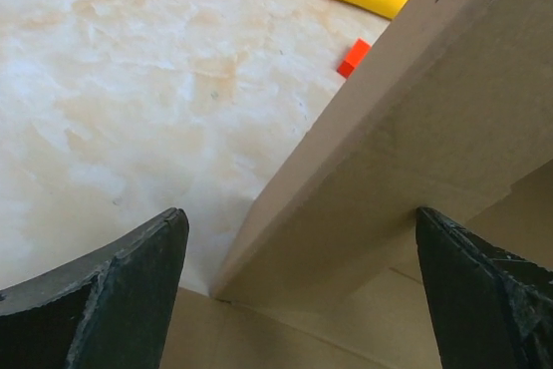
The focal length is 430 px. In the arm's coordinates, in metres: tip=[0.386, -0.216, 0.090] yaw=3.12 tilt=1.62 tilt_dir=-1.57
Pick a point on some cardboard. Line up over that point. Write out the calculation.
Cardboard: pixel (528, 50)
Where the gripper would land: (298, 218)
Error right in the picture ≈ 0.020 m
Error up in the picture ≈ -0.002 m
Picture right, in the arm's axes = (cos(yaw), sin(yaw)) = (cos(3.12), sin(3.12)) = (-1.000, 0.022)
Picture up, in the arm's axes = (-sin(yaw), cos(yaw)) = (-0.022, -1.000)
Move = error right × picture right + error up × picture up = 0.020 × (-1.000, 0.022) + (-0.002) × (-0.022, -1.000) = (-0.020, 0.002) m
Target = tip + move = (0.386, -0.216) + (-0.020, 0.002) = (0.366, -0.214) m
Distance to move = √((-0.020)² + 0.002²) = 0.02010 m
Lined up before the move (within 0.02 m)? 0.02010 ≥ 0.02, so no
